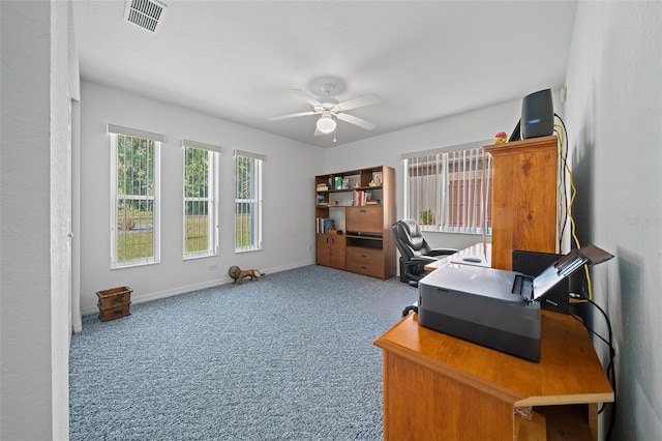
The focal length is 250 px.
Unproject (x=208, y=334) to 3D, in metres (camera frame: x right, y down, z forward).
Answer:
(-1.15, 1.08, 2.37)

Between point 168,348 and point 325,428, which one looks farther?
point 168,348

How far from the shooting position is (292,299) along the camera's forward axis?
130 inches

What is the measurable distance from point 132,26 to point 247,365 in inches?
109

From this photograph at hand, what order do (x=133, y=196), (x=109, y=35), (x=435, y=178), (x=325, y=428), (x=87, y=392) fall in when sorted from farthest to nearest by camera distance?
1. (x=435, y=178)
2. (x=133, y=196)
3. (x=109, y=35)
4. (x=87, y=392)
5. (x=325, y=428)

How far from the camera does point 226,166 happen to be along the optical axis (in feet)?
13.1

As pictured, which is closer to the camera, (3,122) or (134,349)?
(3,122)

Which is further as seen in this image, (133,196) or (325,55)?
(133,196)

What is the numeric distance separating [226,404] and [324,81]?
292 cm

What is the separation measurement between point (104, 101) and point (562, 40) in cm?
461

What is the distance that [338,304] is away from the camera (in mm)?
3105

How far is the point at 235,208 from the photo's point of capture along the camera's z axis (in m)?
4.12

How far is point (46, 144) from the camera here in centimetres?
46

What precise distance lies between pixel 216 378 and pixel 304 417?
0.73 meters

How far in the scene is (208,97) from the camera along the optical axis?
10.4 feet

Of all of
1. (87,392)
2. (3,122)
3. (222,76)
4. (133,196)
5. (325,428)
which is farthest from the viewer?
(133,196)

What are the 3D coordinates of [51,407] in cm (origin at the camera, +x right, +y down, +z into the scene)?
(-50, 33, 45)

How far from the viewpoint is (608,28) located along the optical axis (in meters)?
0.94

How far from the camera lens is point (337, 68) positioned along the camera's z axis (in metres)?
2.50

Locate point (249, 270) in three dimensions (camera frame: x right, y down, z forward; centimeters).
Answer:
(-133, 82, 414)

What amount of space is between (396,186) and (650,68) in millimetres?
4001

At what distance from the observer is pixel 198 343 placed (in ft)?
7.30

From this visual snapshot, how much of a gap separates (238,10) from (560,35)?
2524 millimetres
